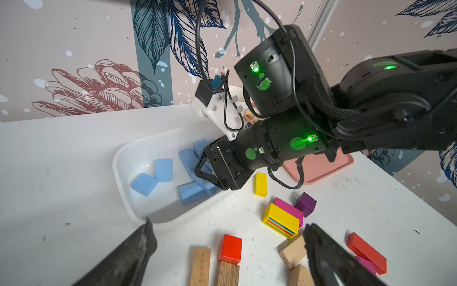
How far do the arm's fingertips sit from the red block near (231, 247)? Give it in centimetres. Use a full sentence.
Measured at the fingertips, my distance to the red block near (231, 247) is 17.5 cm.
